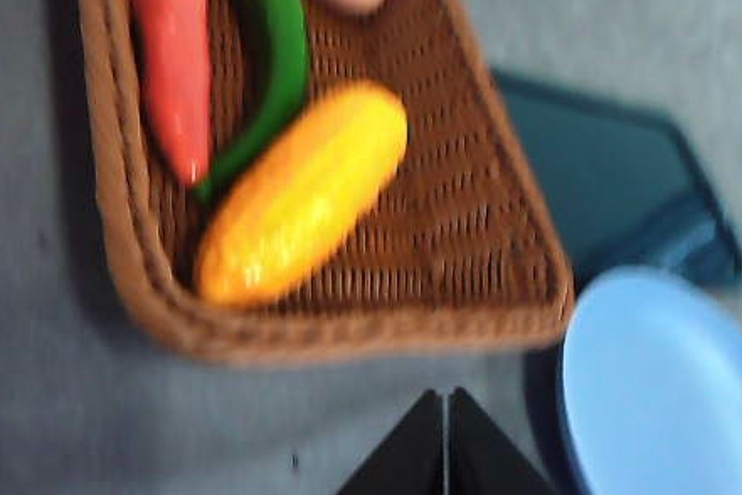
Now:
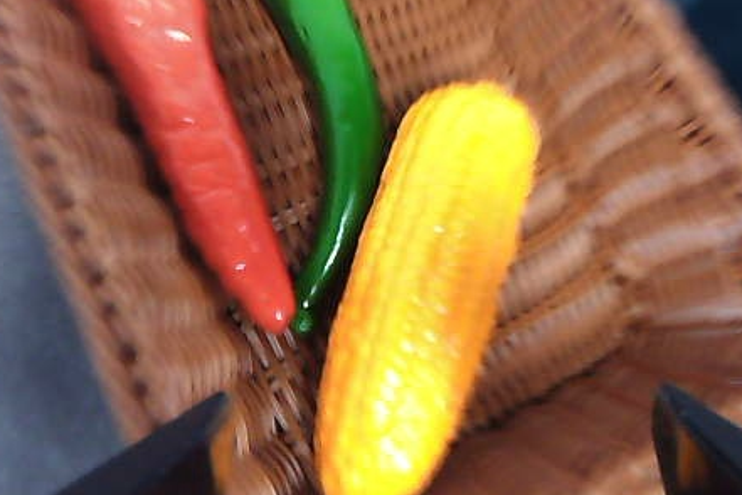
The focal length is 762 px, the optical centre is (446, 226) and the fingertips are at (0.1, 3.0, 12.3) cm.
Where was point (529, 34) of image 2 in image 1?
[408, 107]
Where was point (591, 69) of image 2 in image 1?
[445, 135]
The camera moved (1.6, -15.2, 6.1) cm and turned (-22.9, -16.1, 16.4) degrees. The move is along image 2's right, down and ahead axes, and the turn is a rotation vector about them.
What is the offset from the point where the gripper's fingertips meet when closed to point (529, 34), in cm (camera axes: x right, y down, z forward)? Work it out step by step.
Match in image 1: (408, 107)
Lens distortion: small
With the camera's turn undone = (408, 107) rotated by (22.9, 16.1, -16.4) degrees = (548, -264)
Parallax in y = -264 - 34 = -298 px
Pixels from centre = -264 - 226 = -490 px
Depth = (focal length * move down - pixels from centre * move ahead) / parallax = (762 * (-15.2) - (-490) * 6.1) / (-298) = (-11582.4 - (-2989)) / (-298) = -8593.4 / (-298) = 28.8 cm
Right of the camera = (x - centre x) * depth / focal length = (529 - 446) * 28.8 / 762 = 3.1 cm
Down from the camera = (y - centre y) * depth / focal length = (34 - 226) * 28.8 / 762 = -7.3 cm
Offset = (right, down, depth) - fingertips = (3.1, -7.3, 28.8) - (0.1, 3.0, 12.3) = (3.0, -10.3, 16.5) cm
Would closing now pinch that exact spot? no
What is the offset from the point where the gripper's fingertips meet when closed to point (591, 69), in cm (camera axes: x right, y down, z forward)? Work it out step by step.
Match in image 1: (445, 135)
Lens distortion: small
With the camera's turn undone = (445, 135) rotated by (22.9, 16.1, -16.4) degrees = (600, -246)
Parallax in y = -246 - 69 = -315 px
Pixels from centre = -246 - 226 = -472 px
Depth = (focal length * move down - pixels from centre * move ahead) / parallax = (762 * (-15.2) - (-472) * 6.1) / (-315) = (-11582.4 - (-2879.2)) / (-315) = -8703.2 / (-315) = 27.6 cm
Right of the camera = (x - centre x) * depth / focal length = (591 - 446) * 27.6 / 762 = 5.3 cm
Down from the camera = (y - centre y) * depth / focal length = (69 - 226) * 27.6 / 762 = -5.7 cm
Offset = (right, down, depth) - fingertips = (5.3, -5.7, 27.6) - (0.1, 3.0, 12.3) = (5.2, -8.7, 15.3) cm
Would closing now pinch that exact spot? no
